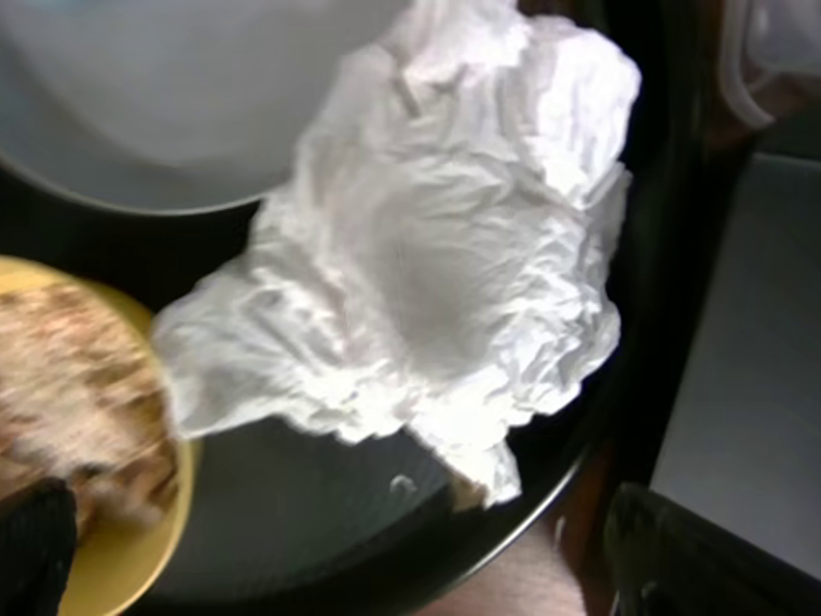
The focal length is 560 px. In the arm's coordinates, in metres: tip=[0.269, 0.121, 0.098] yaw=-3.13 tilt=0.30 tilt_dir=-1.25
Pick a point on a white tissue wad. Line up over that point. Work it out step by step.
White tissue wad: at (407, 313)
Where the gripper would land: (365, 362)
Gap right in the picture ≈ 0.012 m
Gap up in the picture ≈ 0.025 m
Picture right, in the arm's axes = (cos(yaw), sin(yaw)) = (cos(-3.13), sin(-3.13)) = (-1.000, -0.012)
Picture up, in the arm's axes = (-sin(yaw), cos(yaw)) = (0.012, -1.000)
Move = gap right × picture right + gap up × picture up = 0.012 × (-1.000, -0.012) + 0.025 × (0.012, -1.000) = (-0.012, -0.025) m
New position = tip + move = (0.269, 0.121) + (-0.012, -0.025) = (0.257, 0.096) m
Length of the move = √((-0.012)² + (-0.025)²) = 0.028 m
Lined up before moving (within 0.02 m)? 0.028 ≥ 0.02, so no
